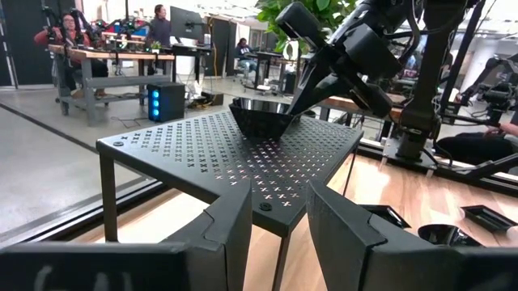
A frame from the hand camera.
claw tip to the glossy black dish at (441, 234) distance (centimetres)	40.1
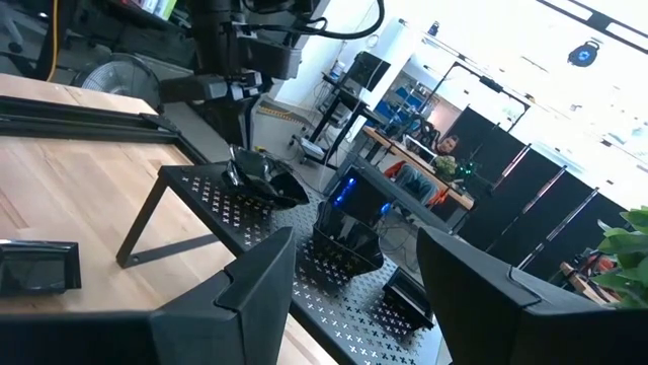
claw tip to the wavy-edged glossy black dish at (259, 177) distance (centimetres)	28.3
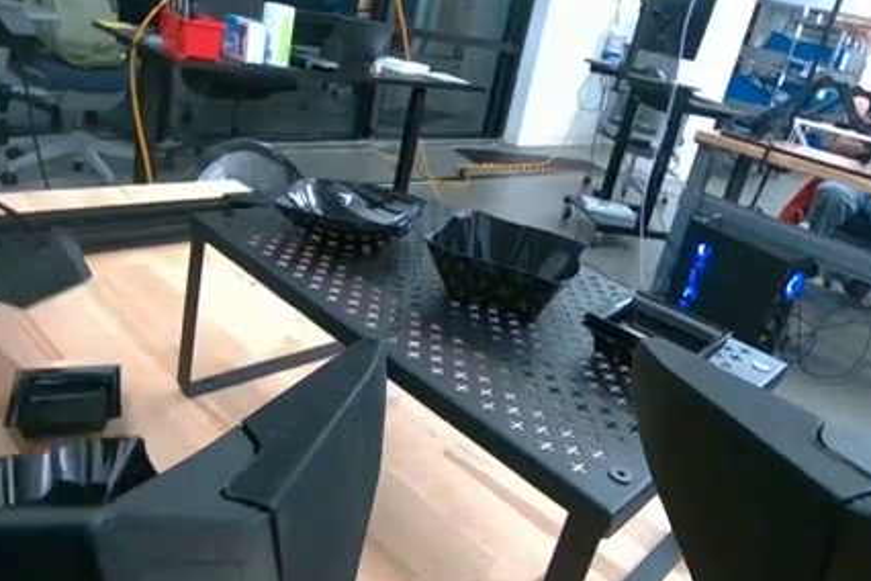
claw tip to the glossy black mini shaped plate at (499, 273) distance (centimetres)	26.1
